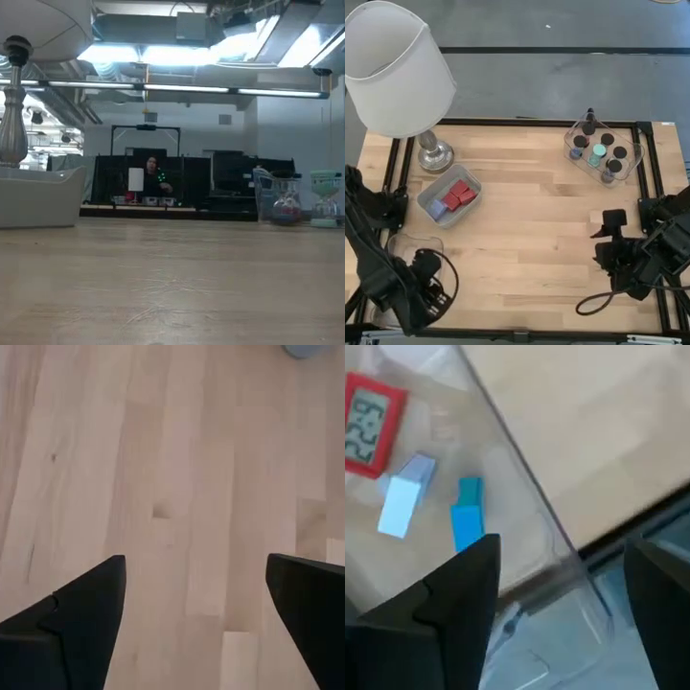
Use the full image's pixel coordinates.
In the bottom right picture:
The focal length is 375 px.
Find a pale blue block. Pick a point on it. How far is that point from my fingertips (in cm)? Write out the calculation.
Where the fingertips would meet: at (560, 551), depth ≈ 11.0 cm
Pale blue block: at (404, 494), depth ≈ 20.7 cm
Forward = object depth − fingertip depth = 20.7 − 11.0 = 9.7 cm
Right of the fingertips ≈ -7.8 cm
Down from the fingertips ≈ -1.4 cm
Distance = √(forward² + right² + down²) = √(9.7² + (-7.8)² + (-1.4)²) = 12.5 cm
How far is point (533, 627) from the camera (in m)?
0.31
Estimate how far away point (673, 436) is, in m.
0.28
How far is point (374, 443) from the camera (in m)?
0.24
